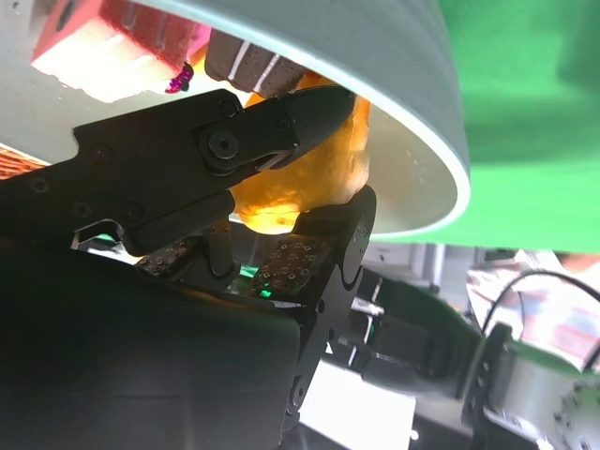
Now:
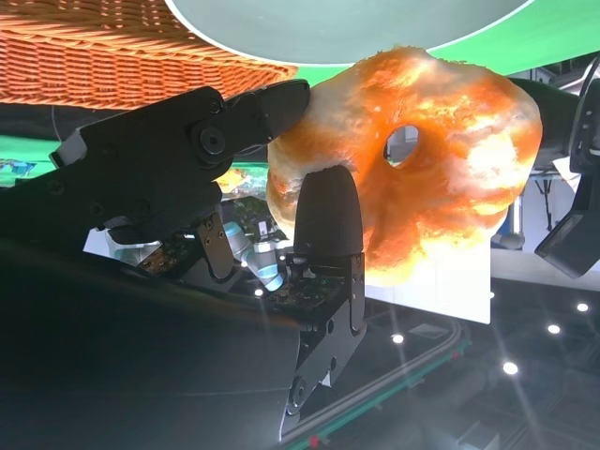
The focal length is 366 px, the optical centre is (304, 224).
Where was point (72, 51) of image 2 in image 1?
out of view
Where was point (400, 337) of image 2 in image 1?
out of view
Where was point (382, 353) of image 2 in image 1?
out of view
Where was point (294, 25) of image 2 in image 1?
hidden
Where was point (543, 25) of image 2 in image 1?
[474, 216]
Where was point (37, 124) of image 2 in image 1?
out of view
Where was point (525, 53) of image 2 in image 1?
[459, 233]
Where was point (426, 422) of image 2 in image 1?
out of view
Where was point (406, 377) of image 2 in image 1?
out of view
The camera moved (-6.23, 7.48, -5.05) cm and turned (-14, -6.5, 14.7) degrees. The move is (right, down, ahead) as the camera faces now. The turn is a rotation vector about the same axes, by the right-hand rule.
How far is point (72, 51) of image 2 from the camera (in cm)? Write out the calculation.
Same point in image 1: out of view, so can't triangulate
Depth by eye ≈ 35.9 cm
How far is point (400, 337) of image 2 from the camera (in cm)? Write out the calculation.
Same point in image 1: out of view, so can't triangulate
Depth by eye ≈ 443.2 cm
